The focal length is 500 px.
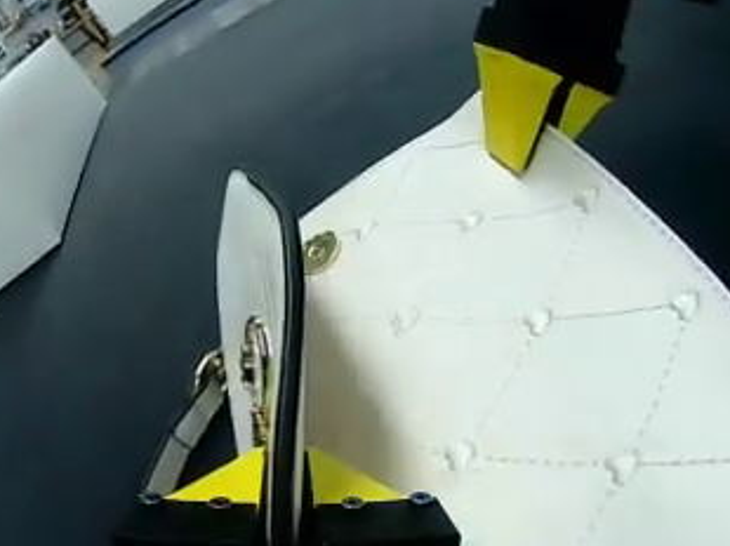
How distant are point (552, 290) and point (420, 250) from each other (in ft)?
0.17

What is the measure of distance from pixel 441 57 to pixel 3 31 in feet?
20.00

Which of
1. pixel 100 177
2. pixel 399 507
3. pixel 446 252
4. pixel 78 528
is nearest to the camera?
pixel 399 507

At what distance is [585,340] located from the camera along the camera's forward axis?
13.1 centimetres

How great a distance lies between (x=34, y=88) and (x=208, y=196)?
0.35 m

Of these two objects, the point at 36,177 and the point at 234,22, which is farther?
the point at 234,22

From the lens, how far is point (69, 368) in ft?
0.93

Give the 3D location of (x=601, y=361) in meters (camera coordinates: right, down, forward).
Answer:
(0.066, 0.024, 0.125)

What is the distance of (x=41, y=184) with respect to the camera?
41.8 cm

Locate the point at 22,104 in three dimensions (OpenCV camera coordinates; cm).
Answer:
(-37.1, -19.2, 43.4)

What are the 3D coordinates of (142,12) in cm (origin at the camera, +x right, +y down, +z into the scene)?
(-64.2, -79.9, 125.2)

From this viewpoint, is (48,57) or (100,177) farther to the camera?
(48,57)

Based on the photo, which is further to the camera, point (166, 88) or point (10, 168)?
point (166, 88)

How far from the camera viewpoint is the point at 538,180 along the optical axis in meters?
0.16

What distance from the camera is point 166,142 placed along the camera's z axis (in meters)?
0.46

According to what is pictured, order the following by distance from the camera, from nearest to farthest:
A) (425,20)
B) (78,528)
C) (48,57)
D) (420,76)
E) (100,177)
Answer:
(78,528)
(420,76)
(425,20)
(100,177)
(48,57)

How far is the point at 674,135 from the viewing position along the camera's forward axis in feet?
0.72

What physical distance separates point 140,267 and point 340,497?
0.930ft

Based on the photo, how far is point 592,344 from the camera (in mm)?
129

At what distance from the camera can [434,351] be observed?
0.498ft

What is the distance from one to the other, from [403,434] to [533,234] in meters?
0.07

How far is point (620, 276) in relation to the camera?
133mm

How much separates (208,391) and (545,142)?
178 mm
